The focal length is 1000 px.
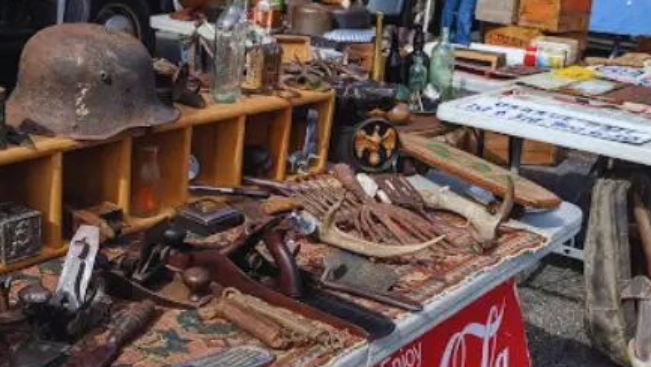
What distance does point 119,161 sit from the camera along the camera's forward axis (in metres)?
2.95

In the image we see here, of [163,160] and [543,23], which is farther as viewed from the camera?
[543,23]

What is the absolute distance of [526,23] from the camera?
26.8 ft

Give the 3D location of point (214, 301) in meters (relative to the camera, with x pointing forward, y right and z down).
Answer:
(2.56, -0.29, 0.30)

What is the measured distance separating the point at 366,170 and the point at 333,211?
31.3 inches

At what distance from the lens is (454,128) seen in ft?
14.9

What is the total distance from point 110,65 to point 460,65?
3425 millimetres

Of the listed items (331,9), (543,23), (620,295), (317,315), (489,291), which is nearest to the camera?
(317,315)

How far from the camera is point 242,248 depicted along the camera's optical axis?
2.67 m

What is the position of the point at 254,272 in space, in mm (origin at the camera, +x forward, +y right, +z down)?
(2713, -192, 244)

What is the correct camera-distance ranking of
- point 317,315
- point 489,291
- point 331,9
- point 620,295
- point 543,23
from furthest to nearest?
point 543,23 → point 331,9 → point 620,295 → point 489,291 → point 317,315

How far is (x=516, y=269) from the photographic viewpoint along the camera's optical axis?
122 inches

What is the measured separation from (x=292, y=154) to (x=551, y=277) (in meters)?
2.32

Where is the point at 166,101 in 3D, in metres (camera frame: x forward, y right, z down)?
(3.17, -0.50, -0.26)

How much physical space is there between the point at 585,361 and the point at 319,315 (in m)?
2.47

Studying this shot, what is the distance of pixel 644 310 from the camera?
4.18 metres

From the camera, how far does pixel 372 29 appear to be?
6.97m

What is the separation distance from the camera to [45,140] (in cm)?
274

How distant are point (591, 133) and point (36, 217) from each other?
243 centimetres

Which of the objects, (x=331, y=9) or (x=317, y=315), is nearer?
(x=317, y=315)

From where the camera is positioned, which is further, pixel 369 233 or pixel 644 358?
pixel 644 358

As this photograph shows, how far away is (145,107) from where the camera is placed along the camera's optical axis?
2.98 metres

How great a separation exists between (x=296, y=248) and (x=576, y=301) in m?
2.79
